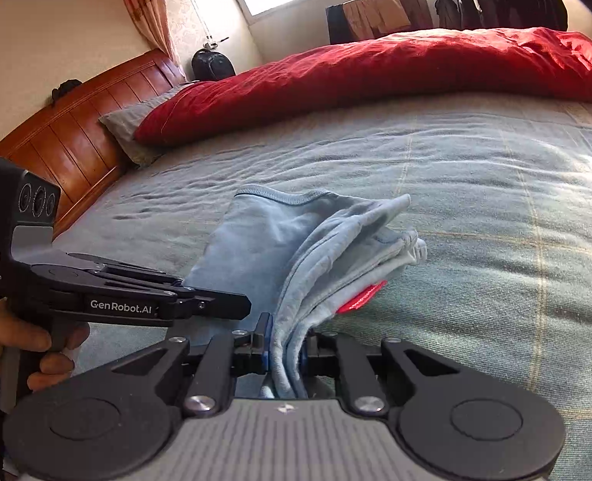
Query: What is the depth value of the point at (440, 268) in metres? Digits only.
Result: 0.218
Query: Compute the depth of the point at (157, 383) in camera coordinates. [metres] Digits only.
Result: 0.059
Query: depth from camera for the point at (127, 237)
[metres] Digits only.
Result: 0.539
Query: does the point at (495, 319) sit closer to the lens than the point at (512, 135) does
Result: yes
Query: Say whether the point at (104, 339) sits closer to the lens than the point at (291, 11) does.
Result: yes
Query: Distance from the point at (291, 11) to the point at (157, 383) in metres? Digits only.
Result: 2.760
